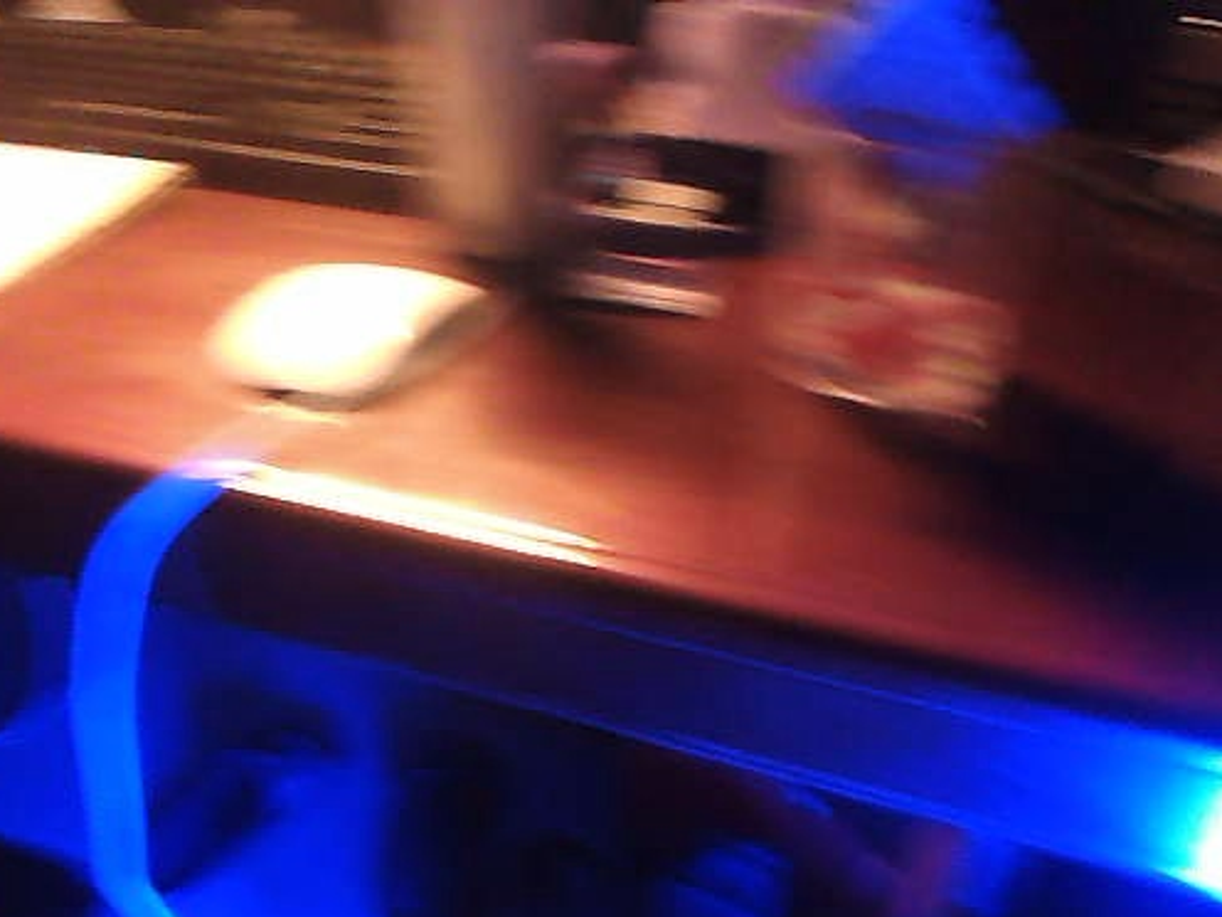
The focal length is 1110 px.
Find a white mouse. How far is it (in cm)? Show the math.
Position in the image: (326, 334)
Opposite edges: (210, 336), (466, 336)
Apparent span = 466 - 210 = 256 px
True span ≈ 10.6 cm
Depth = focal length · true span / apparent span = 1110 · 10.6 / 256 = 46.0 cm
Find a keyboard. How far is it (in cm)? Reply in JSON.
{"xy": [277, 109], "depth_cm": 64.4}
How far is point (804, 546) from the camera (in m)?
0.34
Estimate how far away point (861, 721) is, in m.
0.32
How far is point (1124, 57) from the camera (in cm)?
72.9
